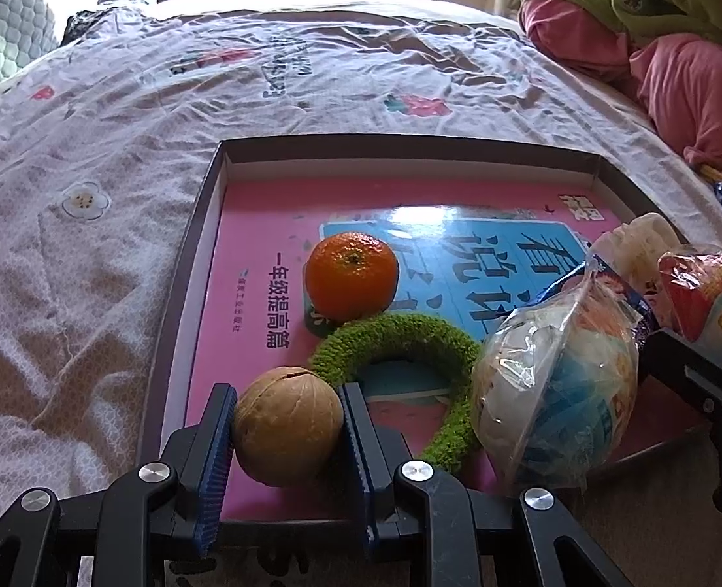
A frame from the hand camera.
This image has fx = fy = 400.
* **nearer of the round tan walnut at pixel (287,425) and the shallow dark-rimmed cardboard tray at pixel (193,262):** round tan walnut
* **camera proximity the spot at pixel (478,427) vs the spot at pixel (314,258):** spot at pixel (478,427)
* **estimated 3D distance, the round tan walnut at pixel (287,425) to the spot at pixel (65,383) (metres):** 0.117
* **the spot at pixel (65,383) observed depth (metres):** 0.136
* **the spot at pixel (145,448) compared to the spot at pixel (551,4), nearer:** spot at pixel (145,448)
